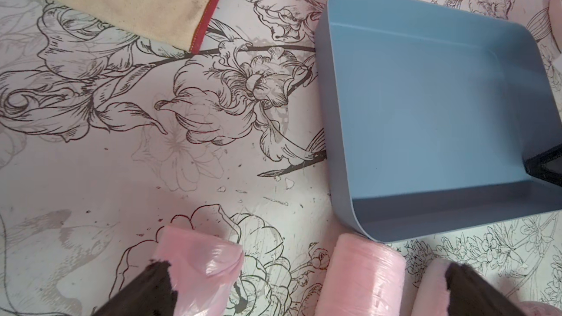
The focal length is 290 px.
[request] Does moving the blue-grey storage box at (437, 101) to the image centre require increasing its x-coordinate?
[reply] no
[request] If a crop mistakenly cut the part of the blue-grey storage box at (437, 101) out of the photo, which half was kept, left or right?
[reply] left
